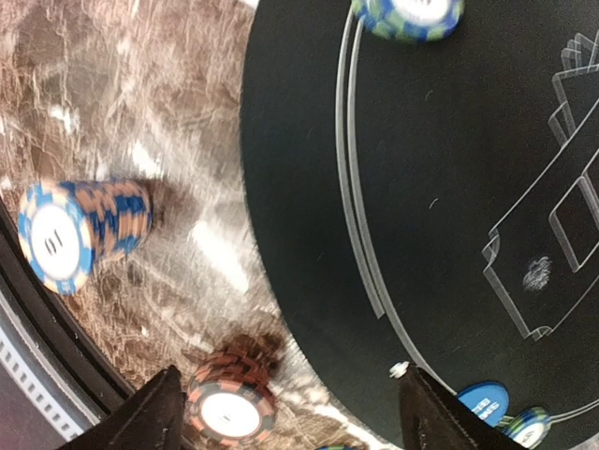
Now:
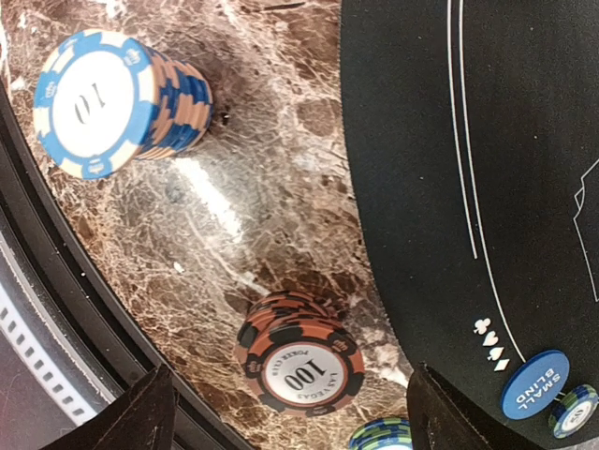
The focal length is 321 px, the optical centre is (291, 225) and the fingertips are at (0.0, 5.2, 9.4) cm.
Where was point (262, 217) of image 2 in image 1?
[199, 296]
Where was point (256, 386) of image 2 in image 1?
[199, 423]
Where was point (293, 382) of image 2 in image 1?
[224, 420]
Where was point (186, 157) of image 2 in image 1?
[138, 251]
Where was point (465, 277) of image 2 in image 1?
[374, 332]
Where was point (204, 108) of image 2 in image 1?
[142, 218]
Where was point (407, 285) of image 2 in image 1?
[322, 340]
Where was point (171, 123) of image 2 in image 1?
[115, 240]
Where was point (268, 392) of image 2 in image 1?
[207, 427]
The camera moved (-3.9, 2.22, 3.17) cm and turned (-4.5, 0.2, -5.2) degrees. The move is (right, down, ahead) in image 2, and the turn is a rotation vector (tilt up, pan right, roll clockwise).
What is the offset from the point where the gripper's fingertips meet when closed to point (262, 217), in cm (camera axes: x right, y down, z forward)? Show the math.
Match in image 1: (199, 296)
Lens distortion: too large to triangulate
Depth by eye ≈ 12.8 cm
Right of the camera = (x − centre x) × depth ÷ focal length = (262 − 291) × 12.8 ÷ 321 = -1.2 cm
Down from the camera = (y − centre y) × depth ÷ focal length = (217 − 225) × 12.8 ÷ 321 = -0.3 cm
Offset = (right, down, depth) − fingertips = (-1.2, -0.3, 12.8) − (0.0, 5.2, 9.4) = (-1.2, -5.5, 3.4) cm
Between the fingers? no
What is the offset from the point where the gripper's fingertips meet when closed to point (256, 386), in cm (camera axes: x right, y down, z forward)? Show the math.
Match in image 1: (199, 423)
Lens distortion: too large to triangulate
Depth by eye ≈ 9.9 cm
Right of the camera ≈ -1.2 cm
Down from the camera ≈ 5.5 cm
Offset = (right, down, depth) − fingertips = (-1.2, 5.5, 9.9) − (0.0, 5.2, 9.4) = (-1.2, 0.3, 0.5) cm
Between the fingers? yes
